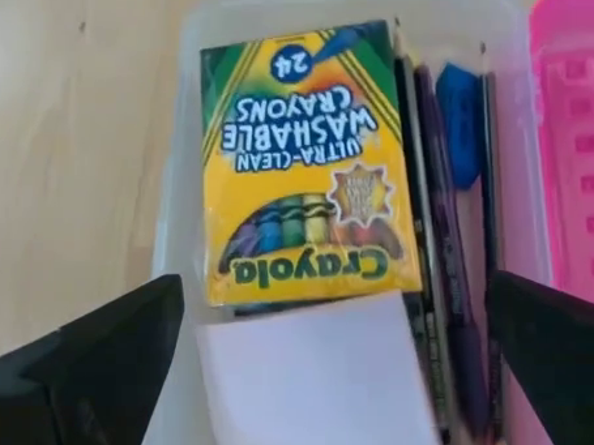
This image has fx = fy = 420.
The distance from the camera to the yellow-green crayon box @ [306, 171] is one hundred forty-two millimetres.
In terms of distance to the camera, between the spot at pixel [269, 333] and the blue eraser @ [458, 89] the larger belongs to the blue eraser @ [458, 89].
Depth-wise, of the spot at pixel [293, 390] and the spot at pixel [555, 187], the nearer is the spot at pixel [293, 390].
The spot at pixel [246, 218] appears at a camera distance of one hundred forty-two millimetres.
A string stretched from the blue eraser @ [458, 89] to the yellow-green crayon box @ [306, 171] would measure eighty-one millimetres.
